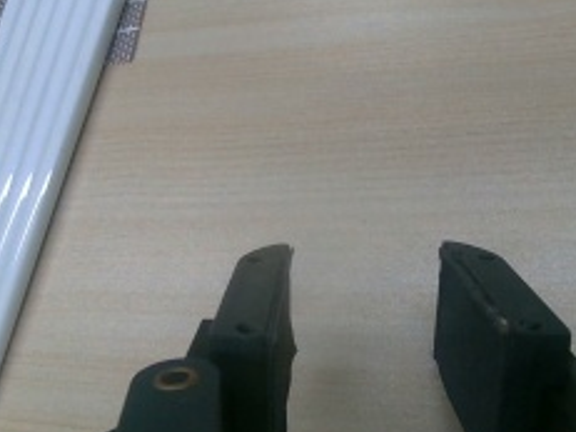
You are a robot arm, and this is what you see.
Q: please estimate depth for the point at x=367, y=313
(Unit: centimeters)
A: 12.2 cm
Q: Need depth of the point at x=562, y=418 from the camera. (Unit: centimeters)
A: 6.5 cm
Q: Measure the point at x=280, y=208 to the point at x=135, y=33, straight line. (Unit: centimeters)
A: 8.3 cm
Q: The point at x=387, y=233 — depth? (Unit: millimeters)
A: 128 mm
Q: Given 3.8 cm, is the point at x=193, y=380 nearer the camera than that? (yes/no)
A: no
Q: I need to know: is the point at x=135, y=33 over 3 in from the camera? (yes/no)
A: yes
